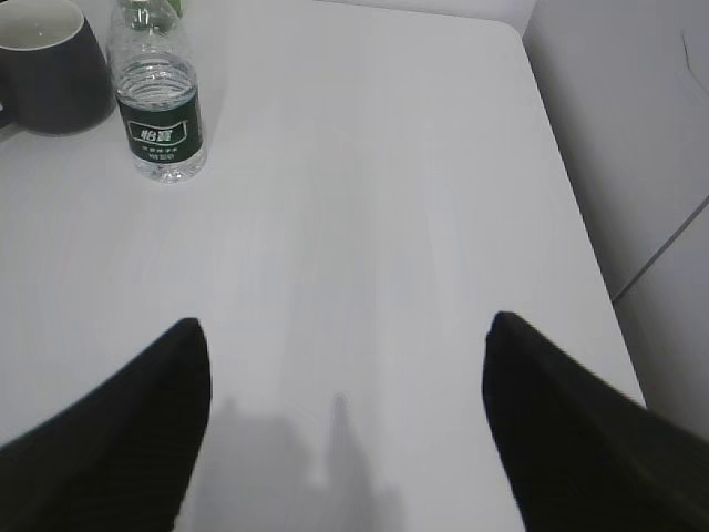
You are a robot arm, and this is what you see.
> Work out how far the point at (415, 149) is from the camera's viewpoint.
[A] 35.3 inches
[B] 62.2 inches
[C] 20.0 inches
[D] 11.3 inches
[C]
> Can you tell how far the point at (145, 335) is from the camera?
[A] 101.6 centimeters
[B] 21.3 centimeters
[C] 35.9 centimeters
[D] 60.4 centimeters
[C]
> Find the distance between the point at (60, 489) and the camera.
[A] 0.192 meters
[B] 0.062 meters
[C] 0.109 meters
[B]
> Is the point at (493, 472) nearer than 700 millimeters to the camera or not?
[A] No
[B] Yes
[B]
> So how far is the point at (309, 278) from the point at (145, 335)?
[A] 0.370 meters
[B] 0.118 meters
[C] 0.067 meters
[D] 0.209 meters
[B]
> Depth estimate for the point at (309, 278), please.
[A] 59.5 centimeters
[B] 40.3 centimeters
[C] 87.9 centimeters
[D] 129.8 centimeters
[B]
